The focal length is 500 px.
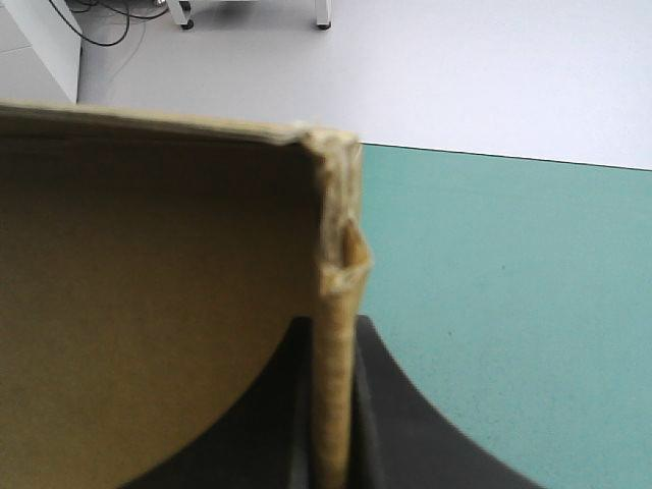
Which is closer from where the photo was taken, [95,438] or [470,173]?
[95,438]

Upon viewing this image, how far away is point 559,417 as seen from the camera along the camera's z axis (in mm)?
415

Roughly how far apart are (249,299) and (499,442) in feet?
1.102

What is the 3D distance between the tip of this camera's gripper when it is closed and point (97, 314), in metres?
0.085

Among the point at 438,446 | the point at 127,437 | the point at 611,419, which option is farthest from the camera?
the point at 611,419

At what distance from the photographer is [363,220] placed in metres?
0.533

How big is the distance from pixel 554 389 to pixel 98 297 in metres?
0.392

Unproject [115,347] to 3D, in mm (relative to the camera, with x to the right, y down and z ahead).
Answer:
(-67, 41, 162)

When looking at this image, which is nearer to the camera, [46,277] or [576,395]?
[46,277]

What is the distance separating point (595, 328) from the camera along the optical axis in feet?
1.482

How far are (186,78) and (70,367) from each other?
1818mm

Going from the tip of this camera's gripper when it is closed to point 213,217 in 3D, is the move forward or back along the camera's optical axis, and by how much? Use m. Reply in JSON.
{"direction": "forward", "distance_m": 0.040}

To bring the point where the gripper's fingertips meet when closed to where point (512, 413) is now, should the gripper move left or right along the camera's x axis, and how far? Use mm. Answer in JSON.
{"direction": "right", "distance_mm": 154}

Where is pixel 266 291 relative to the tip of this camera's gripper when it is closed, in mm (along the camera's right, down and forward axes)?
(-20, -10, 37)

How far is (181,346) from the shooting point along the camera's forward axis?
0.160 m

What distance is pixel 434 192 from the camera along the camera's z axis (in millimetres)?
546

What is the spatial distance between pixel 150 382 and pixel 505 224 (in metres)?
0.432

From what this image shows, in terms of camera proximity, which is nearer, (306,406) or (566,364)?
(306,406)

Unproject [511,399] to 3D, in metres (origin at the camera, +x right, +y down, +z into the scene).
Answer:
(0.157, 0.150, 0.425)

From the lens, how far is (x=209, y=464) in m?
0.064

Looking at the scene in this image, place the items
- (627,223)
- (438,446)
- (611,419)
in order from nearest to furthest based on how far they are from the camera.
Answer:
(438,446) → (611,419) → (627,223)

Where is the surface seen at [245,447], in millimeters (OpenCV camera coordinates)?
(-11, 30, 68)

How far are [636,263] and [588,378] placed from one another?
0.129m

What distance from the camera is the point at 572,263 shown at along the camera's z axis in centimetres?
48.8

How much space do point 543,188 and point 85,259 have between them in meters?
0.486

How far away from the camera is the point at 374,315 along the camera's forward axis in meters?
0.475

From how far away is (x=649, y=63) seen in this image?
132.5 centimetres
